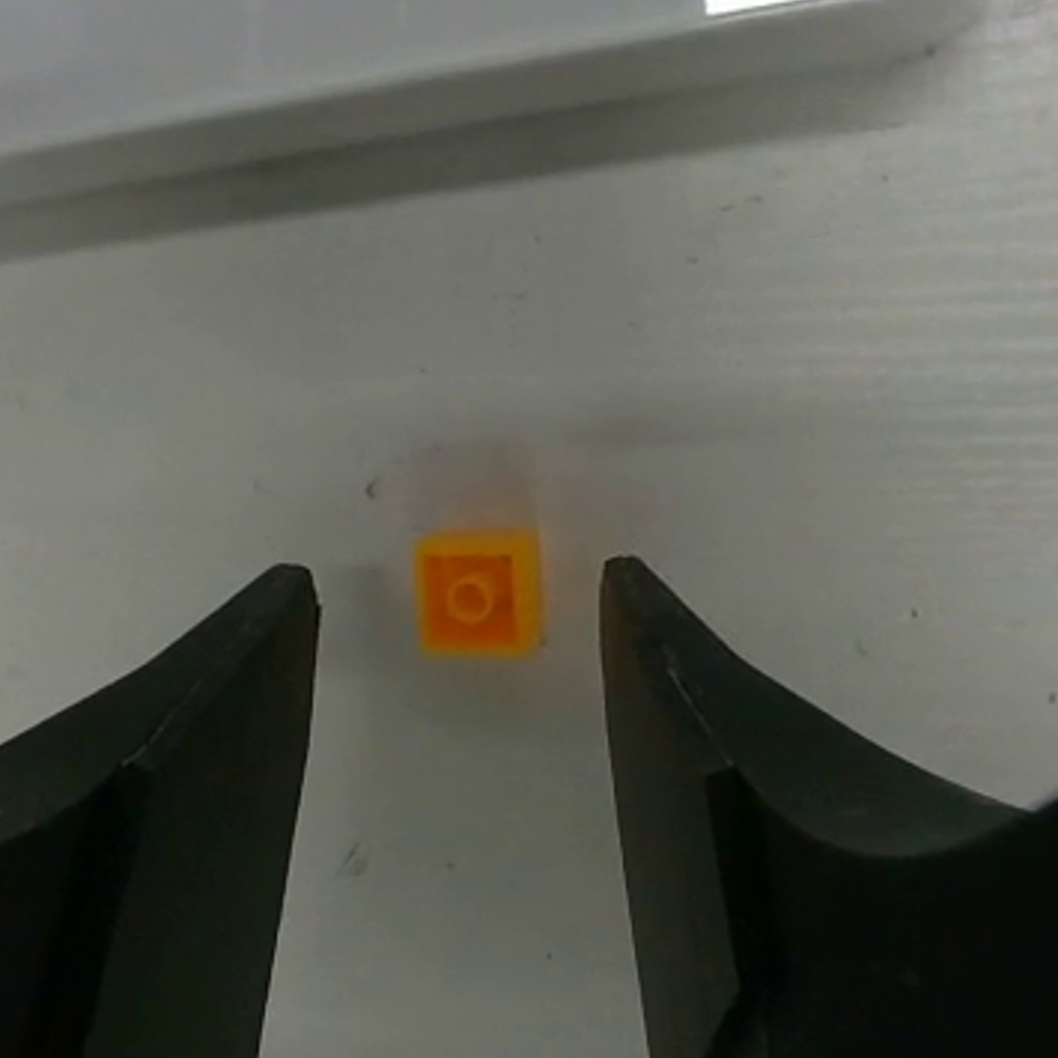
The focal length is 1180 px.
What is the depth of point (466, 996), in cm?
18.6
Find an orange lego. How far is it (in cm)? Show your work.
Location: (481, 597)
Edge pixels: (478, 531), (478, 654)
Size in the image = 654 - 531 = 123 px
Physical size ≈ 1.7 cm
Depth = focal length × physical size / size in the image = 1180 × 1.7 / 123 = 16.3 cm
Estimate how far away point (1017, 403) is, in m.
0.153
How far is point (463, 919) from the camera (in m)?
0.184
